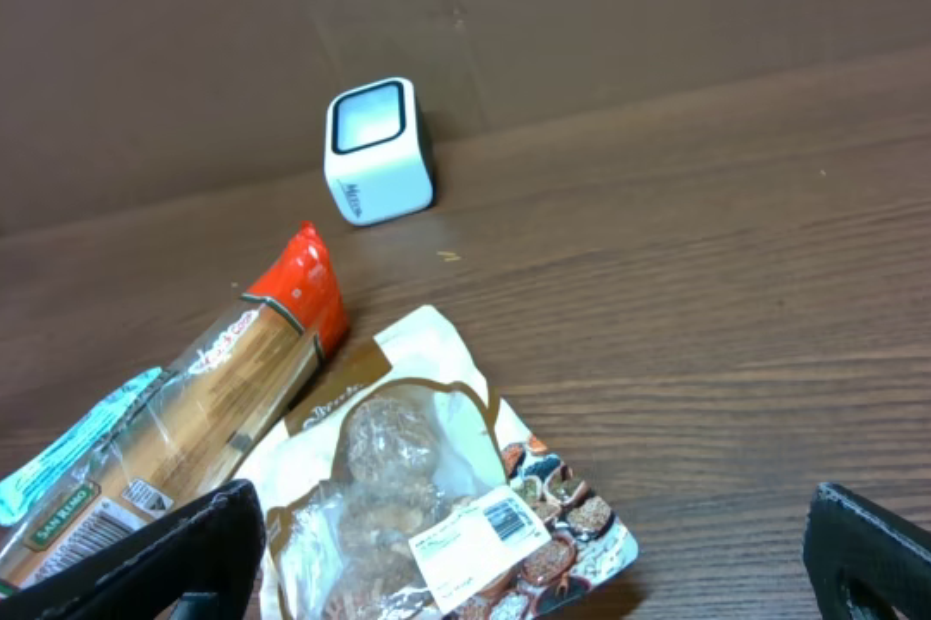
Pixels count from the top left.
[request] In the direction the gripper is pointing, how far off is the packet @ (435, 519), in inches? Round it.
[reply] 4 inches
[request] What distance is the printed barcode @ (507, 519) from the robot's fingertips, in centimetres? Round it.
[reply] 14 centimetres
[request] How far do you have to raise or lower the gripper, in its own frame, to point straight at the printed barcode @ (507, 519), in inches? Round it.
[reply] 4 inches down
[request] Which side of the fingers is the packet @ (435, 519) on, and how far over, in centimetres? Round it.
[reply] 4 centimetres to the left
